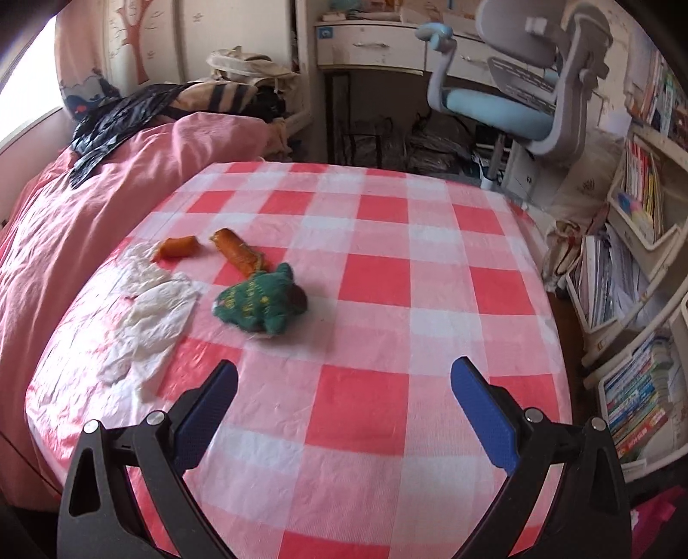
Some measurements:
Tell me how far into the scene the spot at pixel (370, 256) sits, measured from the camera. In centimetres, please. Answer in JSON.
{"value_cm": 23.1}
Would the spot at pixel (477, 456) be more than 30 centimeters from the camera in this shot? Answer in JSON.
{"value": false}
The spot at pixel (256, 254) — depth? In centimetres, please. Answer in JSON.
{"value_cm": 21.7}
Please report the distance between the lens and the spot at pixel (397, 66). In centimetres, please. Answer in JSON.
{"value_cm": 69.5}
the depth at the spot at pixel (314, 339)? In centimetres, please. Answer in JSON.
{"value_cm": 17.7}
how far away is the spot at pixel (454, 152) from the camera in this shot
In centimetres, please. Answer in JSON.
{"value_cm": 112.6}
